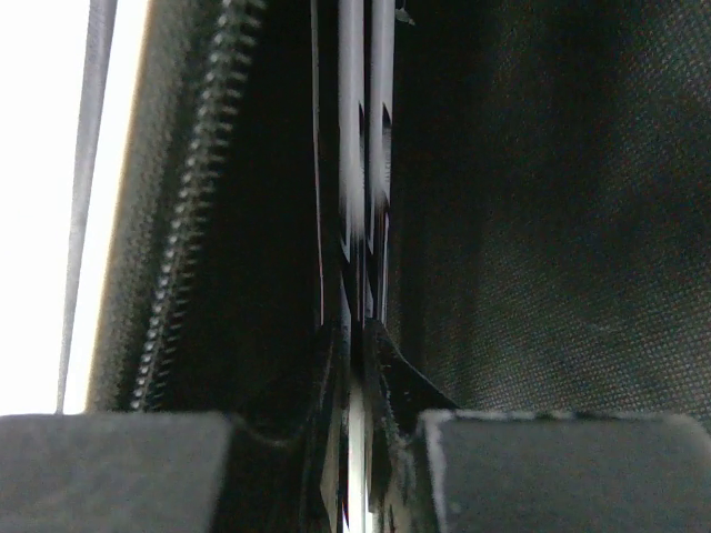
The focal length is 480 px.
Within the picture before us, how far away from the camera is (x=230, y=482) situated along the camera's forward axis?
0.031 m

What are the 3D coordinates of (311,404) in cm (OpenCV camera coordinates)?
(-0.8, 2.4, 8.2)

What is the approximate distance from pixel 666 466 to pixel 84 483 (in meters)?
0.037

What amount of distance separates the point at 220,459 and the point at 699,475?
31mm

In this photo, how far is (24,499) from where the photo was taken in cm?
3.0

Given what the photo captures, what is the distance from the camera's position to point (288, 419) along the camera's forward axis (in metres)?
0.075

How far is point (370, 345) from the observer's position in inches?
4.59

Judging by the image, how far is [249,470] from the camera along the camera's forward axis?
0.109ft

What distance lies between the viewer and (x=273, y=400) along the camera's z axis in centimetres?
8.4

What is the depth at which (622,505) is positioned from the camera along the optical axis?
0.096 ft

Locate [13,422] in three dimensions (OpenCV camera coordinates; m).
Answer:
(-0.024, 0.011, 0.034)

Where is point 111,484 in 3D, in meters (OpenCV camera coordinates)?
(-0.016, 0.014, 0.030)

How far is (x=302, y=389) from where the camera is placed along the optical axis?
8.9cm

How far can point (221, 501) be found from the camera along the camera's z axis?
30 mm
